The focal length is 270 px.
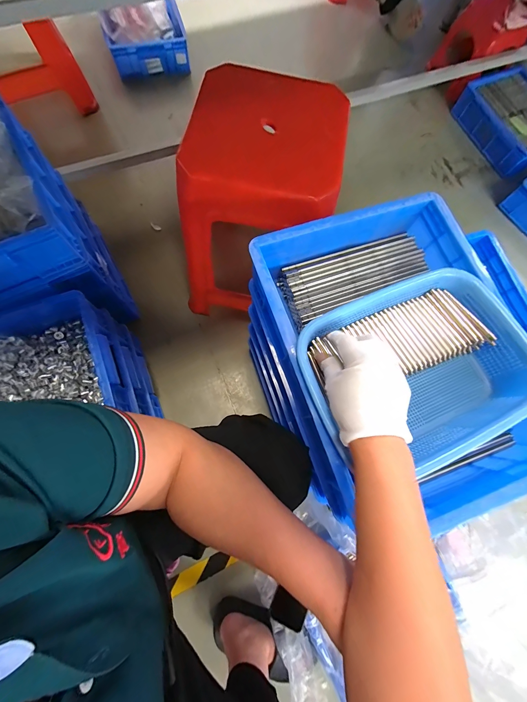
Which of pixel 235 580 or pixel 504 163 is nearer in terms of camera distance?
pixel 235 580

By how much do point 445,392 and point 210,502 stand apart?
13.71 inches

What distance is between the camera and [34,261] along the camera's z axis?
496mm

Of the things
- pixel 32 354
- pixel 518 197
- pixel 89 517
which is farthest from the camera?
pixel 518 197

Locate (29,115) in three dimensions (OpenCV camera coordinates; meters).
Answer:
(-0.803, -0.810, 0.929)

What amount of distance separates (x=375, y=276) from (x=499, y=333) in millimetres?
184

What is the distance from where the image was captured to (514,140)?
105.6 centimetres

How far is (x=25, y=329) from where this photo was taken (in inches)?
21.73

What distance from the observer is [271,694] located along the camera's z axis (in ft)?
1.465

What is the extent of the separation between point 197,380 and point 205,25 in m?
1.480

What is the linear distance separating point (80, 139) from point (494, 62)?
1.639 m

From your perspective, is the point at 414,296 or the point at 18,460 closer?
the point at 18,460

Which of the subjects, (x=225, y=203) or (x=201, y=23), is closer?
(x=225, y=203)

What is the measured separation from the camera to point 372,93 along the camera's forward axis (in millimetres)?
1044

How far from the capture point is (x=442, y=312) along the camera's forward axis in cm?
39.1

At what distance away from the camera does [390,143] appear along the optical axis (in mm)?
1109

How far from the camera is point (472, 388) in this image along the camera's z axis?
383 millimetres

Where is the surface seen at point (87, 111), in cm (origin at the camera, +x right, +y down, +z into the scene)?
(-67.3, -91.6, 103.2)

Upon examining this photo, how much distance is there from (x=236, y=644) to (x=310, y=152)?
3.230ft

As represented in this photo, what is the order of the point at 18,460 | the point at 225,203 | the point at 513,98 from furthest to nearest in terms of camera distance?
the point at 513,98, the point at 225,203, the point at 18,460

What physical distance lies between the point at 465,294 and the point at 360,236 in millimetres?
176

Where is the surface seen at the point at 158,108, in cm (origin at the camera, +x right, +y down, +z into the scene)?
(-44.6, -102.8, 114.5)

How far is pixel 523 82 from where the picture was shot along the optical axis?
43.01 inches
